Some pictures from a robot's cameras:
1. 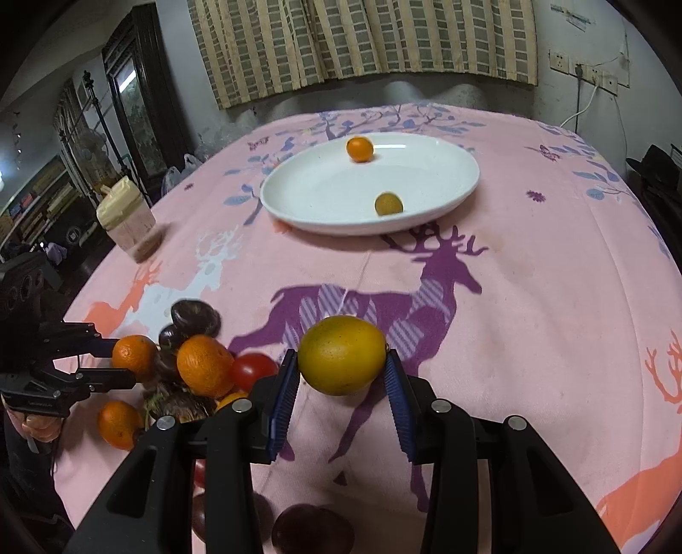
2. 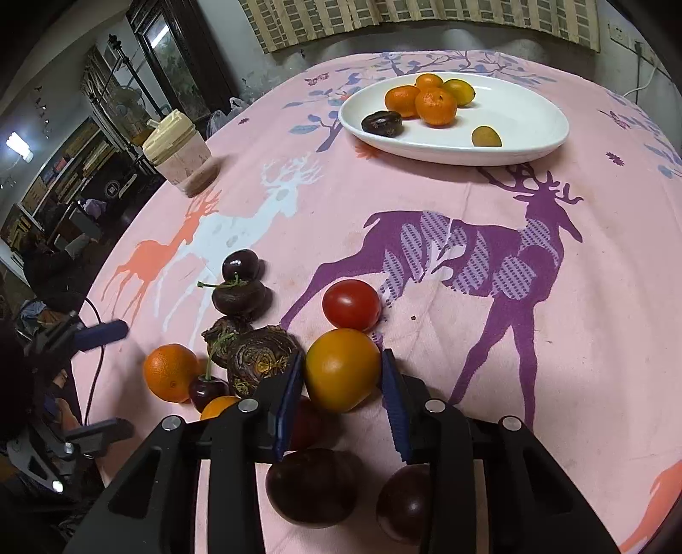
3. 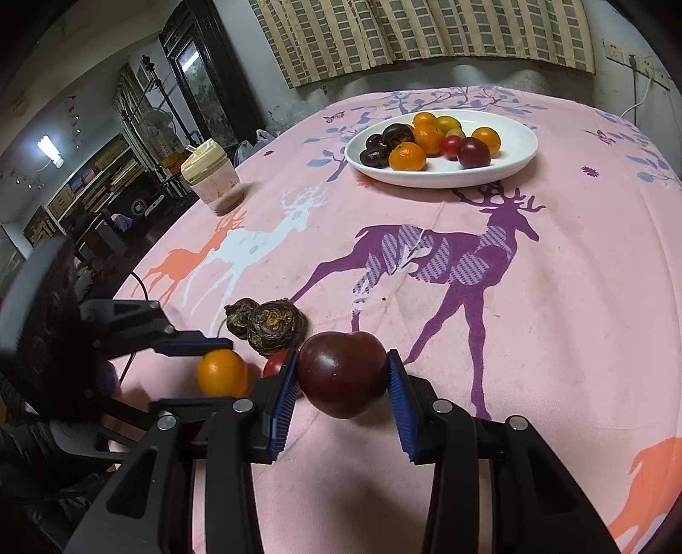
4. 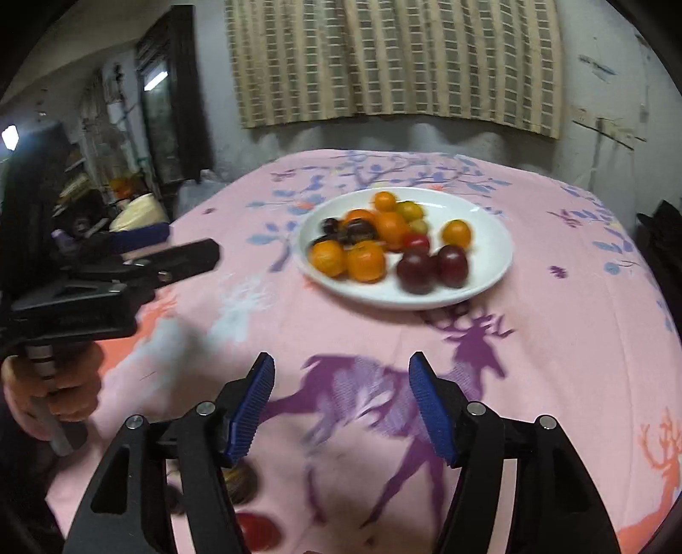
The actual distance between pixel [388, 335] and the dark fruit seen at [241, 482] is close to one hundred sixty-five millimetres.
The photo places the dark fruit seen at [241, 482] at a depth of one hundred twenty-eight millimetres.
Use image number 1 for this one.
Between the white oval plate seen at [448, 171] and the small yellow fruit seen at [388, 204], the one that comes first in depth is the small yellow fruit.
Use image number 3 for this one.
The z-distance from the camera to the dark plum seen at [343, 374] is ninety-eight millimetres.
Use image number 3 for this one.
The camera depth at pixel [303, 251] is two hundred fifty-seven millimetres.
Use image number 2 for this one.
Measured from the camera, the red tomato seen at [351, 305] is one hundred thirty-four millimetres away.
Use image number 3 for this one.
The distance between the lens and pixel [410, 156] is two hundred fifty-three millimetres.
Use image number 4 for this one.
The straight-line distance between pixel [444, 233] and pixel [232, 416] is two hundred seventy-one millimetres.
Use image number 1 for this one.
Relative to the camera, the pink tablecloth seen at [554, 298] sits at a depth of one hundred fifty-three millimetres.
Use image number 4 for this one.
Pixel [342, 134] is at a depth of one thousand thirty-one millimetres.
